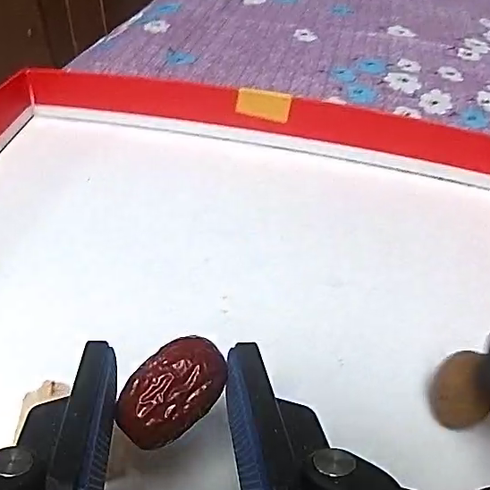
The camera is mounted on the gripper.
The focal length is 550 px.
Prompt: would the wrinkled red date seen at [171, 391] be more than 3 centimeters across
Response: No.

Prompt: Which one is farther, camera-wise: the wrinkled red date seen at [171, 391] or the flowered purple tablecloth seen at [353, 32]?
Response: flowered purple tablecloth

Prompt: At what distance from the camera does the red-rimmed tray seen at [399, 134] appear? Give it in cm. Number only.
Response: 23.9

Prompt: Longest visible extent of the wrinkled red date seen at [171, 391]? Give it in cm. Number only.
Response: 2.8

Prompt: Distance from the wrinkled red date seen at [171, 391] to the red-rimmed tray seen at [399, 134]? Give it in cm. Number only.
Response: 18.2

